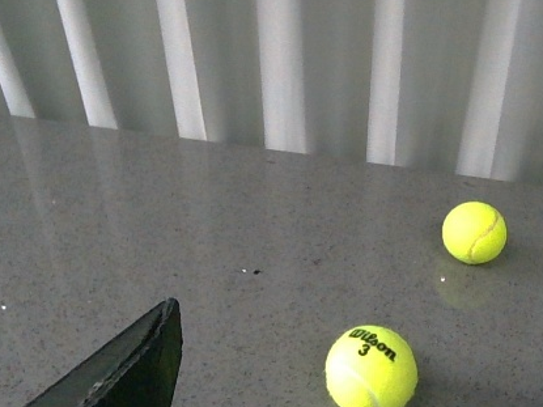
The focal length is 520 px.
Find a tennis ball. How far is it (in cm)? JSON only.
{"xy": [372, 372], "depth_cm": 35.8}
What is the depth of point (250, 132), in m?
0.788
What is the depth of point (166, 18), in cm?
70.5
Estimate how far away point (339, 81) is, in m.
0.706
